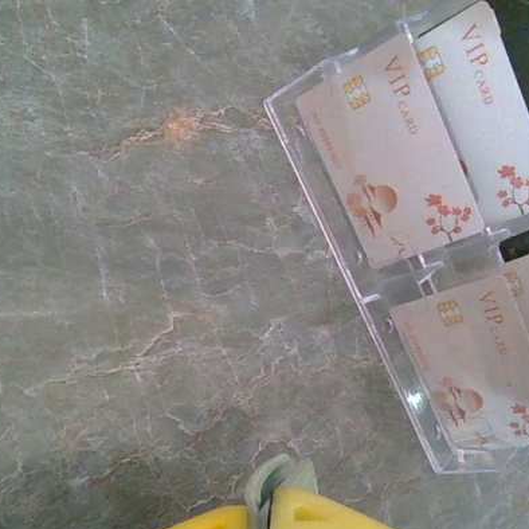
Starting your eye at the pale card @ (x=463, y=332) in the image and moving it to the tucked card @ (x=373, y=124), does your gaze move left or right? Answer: Left
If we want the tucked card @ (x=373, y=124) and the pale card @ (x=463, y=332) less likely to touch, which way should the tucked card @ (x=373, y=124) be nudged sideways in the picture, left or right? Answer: Left
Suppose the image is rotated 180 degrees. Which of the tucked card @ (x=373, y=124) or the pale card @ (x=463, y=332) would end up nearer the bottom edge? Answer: The tucked card
